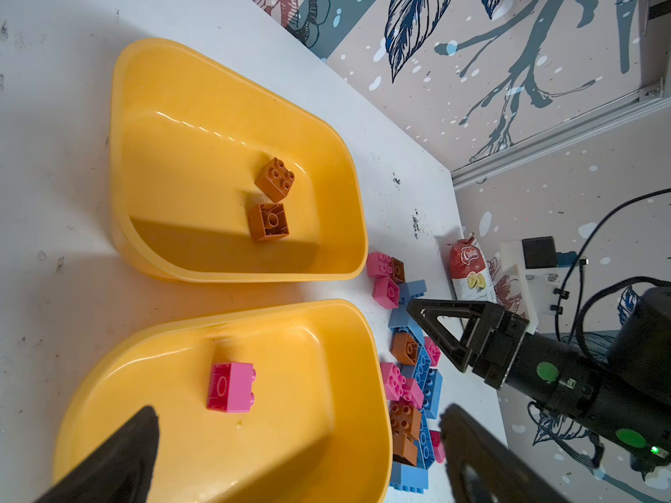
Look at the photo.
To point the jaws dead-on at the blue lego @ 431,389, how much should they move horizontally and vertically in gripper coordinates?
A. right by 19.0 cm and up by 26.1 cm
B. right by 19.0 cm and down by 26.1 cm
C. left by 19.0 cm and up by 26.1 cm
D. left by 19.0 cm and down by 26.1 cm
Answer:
B. right by 19.0 cm and down by 26.1 cm
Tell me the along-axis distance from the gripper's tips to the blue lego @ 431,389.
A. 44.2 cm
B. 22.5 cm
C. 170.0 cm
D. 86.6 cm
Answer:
B. 22.5 cm
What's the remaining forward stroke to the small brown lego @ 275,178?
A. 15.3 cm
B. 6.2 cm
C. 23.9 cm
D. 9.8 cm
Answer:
C. 23.9 cm
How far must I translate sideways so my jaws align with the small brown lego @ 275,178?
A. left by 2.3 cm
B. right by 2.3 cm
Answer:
A. left by 2.3 cm
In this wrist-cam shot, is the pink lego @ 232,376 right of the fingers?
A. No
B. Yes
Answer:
A. No
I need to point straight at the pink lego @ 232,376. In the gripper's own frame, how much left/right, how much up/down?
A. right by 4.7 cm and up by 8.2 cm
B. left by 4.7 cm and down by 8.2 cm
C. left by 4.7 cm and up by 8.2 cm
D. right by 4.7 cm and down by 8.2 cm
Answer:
B. left by 4.7 cm and down by 8.2 cm
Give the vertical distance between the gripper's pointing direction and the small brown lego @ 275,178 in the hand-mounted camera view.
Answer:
up by 1.6 cm
